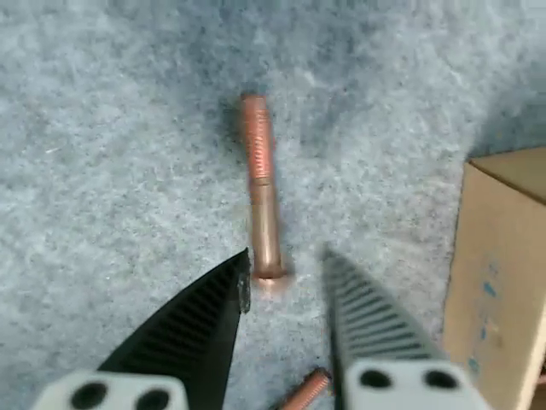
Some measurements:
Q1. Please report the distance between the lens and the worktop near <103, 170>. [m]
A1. 0.133 metres

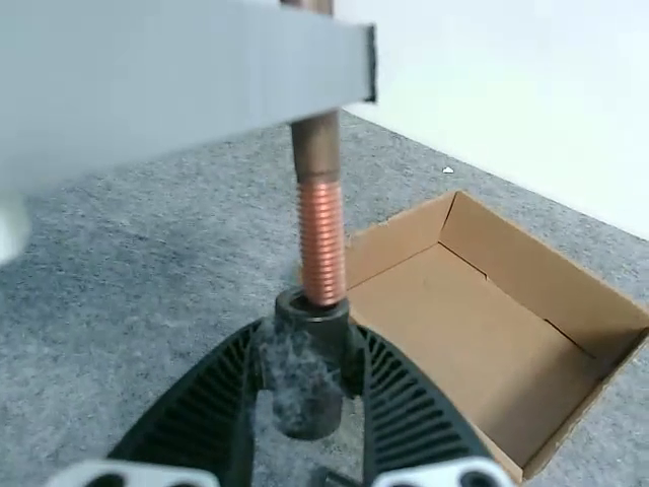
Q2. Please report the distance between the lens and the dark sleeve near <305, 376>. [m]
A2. 0.105 metres

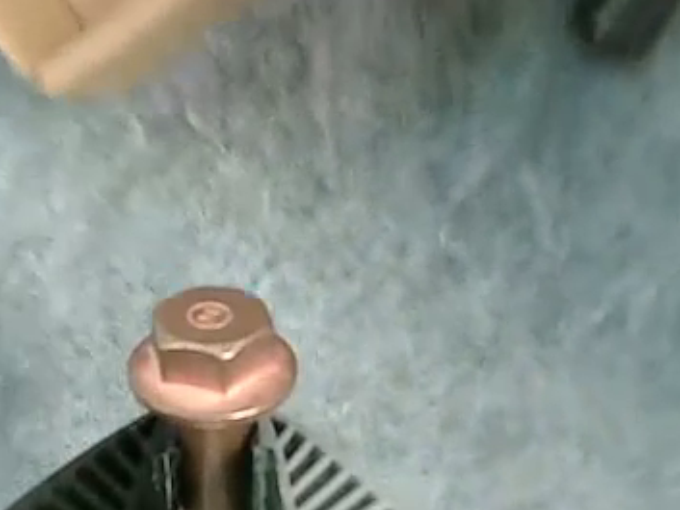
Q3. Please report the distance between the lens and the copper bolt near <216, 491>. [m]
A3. 0.123 metres

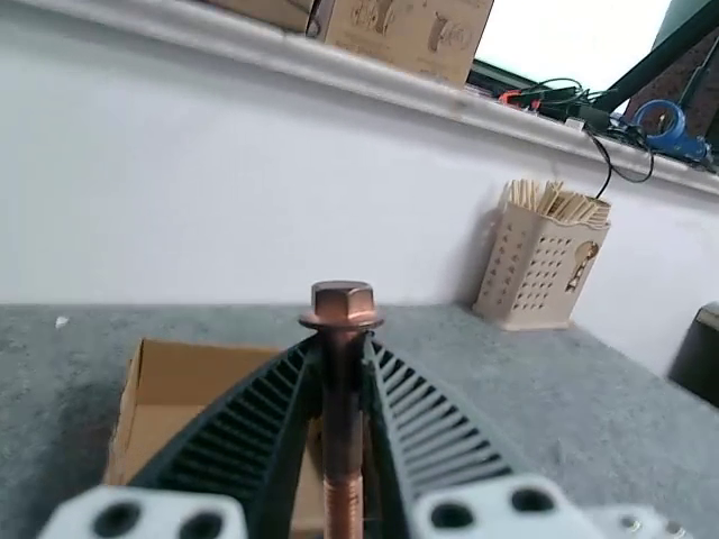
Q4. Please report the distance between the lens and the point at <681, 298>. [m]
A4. 0.993 metres

